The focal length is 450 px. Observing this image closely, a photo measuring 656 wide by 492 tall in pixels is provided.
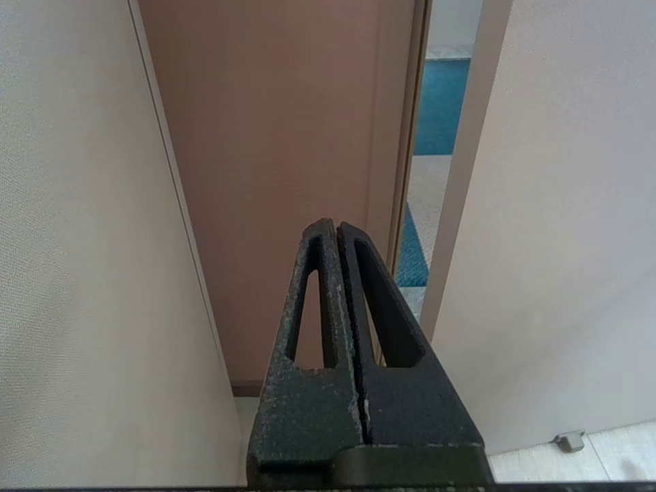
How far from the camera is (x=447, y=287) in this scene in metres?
0.629

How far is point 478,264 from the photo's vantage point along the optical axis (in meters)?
0.614

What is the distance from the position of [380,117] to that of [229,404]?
1.967ft

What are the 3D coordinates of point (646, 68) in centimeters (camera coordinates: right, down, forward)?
(32.4, -18.1, 47.5)

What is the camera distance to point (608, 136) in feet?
1.705

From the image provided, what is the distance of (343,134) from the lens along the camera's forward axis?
61.8 cm

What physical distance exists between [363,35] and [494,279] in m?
0.369

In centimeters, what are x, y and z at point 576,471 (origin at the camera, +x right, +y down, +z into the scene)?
(48.0, 43.8, 87.9)

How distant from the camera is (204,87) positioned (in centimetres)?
55.3

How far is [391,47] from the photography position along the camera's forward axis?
0.551 metres

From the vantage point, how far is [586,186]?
0.559 meters

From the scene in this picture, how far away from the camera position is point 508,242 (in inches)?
23.59

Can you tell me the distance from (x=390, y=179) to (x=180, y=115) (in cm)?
30.4

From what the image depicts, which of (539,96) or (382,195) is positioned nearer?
(539,96)

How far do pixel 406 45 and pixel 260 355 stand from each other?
24.55 inches

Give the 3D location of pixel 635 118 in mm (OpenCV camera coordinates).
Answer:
(338, -140, 510)

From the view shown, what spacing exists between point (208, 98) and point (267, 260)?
11.17 inches

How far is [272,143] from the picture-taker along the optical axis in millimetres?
613

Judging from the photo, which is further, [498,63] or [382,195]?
[382,195]
